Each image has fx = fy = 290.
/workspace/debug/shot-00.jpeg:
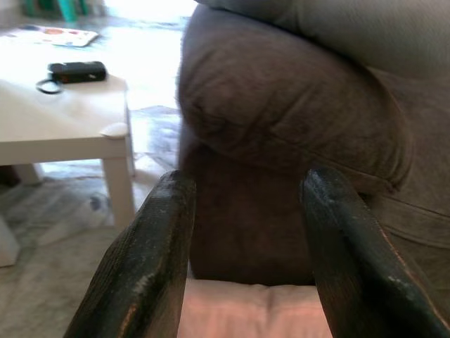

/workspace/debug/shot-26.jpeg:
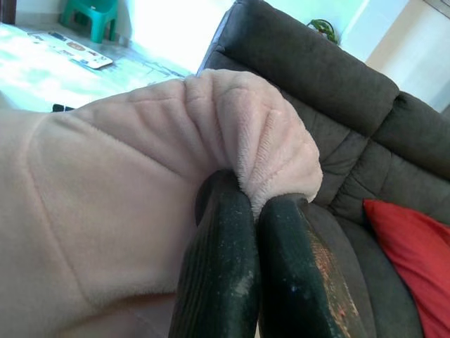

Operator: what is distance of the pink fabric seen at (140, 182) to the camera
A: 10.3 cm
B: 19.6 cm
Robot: A
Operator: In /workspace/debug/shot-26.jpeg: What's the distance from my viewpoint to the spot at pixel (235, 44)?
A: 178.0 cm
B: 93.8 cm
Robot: B
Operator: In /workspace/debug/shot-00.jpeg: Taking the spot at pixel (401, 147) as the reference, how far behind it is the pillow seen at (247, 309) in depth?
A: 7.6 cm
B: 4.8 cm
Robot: A
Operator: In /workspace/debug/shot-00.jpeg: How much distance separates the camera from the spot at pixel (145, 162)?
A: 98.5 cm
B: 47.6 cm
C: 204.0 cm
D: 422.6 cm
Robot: A
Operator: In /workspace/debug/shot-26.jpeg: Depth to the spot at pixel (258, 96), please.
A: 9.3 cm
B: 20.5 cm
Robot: A
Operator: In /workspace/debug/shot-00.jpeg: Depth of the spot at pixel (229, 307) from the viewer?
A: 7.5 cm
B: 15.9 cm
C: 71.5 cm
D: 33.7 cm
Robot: D
